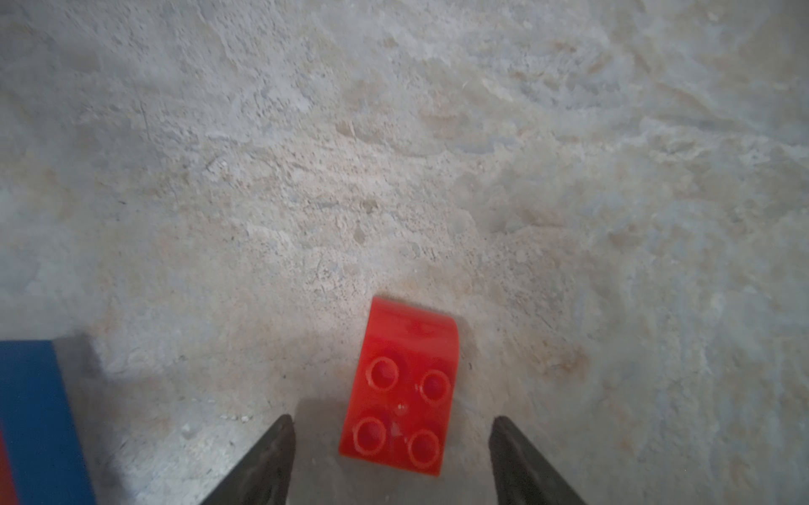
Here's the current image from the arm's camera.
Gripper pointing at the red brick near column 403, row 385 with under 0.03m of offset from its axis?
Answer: yes
